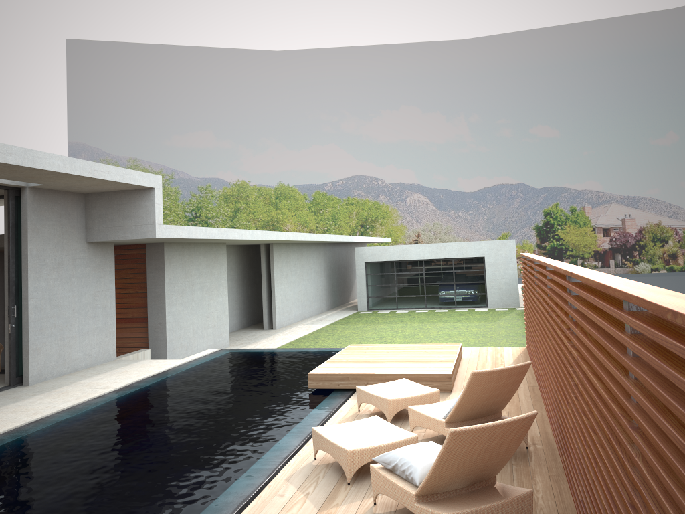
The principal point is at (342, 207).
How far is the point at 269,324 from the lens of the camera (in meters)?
20.8

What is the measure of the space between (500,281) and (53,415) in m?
19.6

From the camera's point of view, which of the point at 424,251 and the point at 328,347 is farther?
the point at 424,251

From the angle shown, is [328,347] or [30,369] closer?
[30,369]

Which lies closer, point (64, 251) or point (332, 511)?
point (332, 511)

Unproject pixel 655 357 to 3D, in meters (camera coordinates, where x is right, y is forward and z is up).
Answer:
(0.94, 1.78, -0.45)

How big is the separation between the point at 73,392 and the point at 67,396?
10.1 inches

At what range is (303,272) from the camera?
77.5ft

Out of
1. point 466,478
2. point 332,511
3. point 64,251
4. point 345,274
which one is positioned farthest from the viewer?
point 345,274

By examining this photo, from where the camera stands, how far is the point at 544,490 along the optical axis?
4.60 m

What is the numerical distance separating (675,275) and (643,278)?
13.1 feet

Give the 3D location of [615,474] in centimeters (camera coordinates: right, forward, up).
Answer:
(122, 263, -119)

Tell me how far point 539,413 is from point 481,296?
1839 cm

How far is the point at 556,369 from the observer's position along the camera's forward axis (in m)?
5.24

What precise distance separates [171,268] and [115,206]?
11.0 ft

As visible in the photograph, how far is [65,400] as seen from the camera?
8475mm

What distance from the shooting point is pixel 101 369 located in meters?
10.9

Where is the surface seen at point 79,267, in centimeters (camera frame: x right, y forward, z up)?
(-488, 1097, -111)

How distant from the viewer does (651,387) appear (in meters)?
1.83

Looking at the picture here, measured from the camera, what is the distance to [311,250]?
979 inches

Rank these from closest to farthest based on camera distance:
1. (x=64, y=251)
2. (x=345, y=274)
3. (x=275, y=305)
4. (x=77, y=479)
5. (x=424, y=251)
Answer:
(x=77, y=479) → (x=64, y=251) → (x=275, y=305) → (x=424, y=251) → (x=345, y=274)

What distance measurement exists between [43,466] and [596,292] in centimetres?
542

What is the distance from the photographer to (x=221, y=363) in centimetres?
1086
